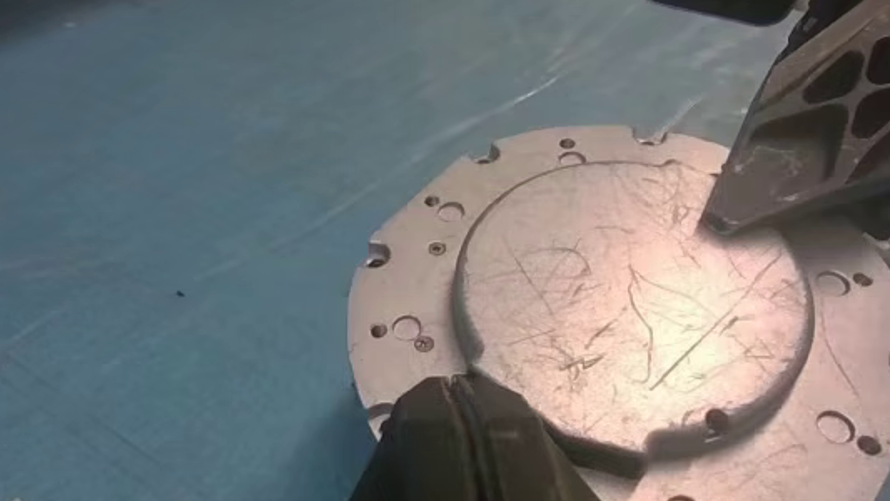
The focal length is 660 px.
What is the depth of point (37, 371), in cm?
16.1
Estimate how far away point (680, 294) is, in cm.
10.9
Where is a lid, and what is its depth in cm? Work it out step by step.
Pixel: (632, 294)
Endpoints: (401, 208), (883, 479)
Apparent span = √((883 − 401)² + (479 − 208)²) = 553 px
True span ≈ 9.2 cm
Distance = focal length × true span ÷ apparent span = 660 × 9.2 ÷ 553 = 11.0 cm
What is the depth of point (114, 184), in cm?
22.6
